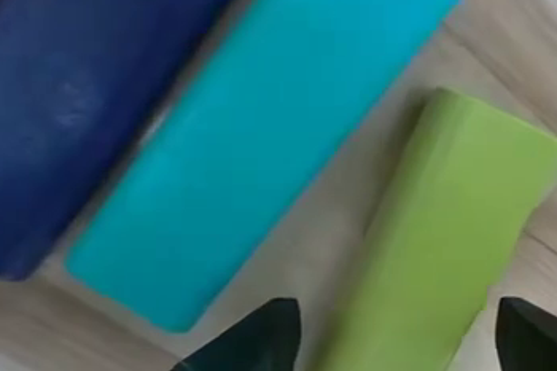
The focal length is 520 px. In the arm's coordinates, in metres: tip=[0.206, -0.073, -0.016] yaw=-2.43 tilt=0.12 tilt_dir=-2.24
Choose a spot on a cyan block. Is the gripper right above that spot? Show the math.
Cyan block: at (268, 129)
Where the gripper would land: (407, 325)
Offset right in the image ~ -0.027 m
Offset up in the image ~ 0.043 m
Image right, in the arm's axes = (cos(yaw), sin(yaw)) = (cos(-2.43), sin(-2.43)) = (-0.757, -0.653)
Image up, in the arm's axes = (-sin(yaw), cos(yaw)) = (0.653, -0.757)
Move = offset right * image right + offset up * image up = -0.027 * (-0.757, -0.653) + 0.043 * (0.653, -0.757) = (0.049, -0.015) m
Target = tip + move = (0.206, -0.073) + (0.049, -0.015) = (0.255, -0.088) m
Distance to move = sqrt(0.049**2 + (-0.015)**2) = 0.051 m
Lined up (within 0.02 m)? 0.051 >= 0.02, so no
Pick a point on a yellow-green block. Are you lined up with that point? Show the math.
Yellow-green block: at (432, 273)
Where the gripper would land: (407, 325)
Offset right in the image ~ 0.002 m
Offset up in the image ~ 0.015 m
Image right, in the arm's axes = (cos(yaw), sin(yaw)) = (cos(-2.43), sin(-2.43)) = (-0.757, -0.653)
Image up, in the arm's axes = (-sin(yaw), cos(yaw)) = (0.653, -0.757)
Move = offset right * image right + offset up * image up = 0.002 * (-0.757, -0.653) + 0.015 * (0.653, -0.757) = (0.008, -0.013) m
Target = tip + move = (0.206, -0.073) + (0.008, -0.013) = (0.214, -0.086) m
Distance to move = sqrt(0.008**2 + (-0.013)**2) = 0.015 m
Lined up (within 0.02 m)? 0.015 < 0.02, so yes
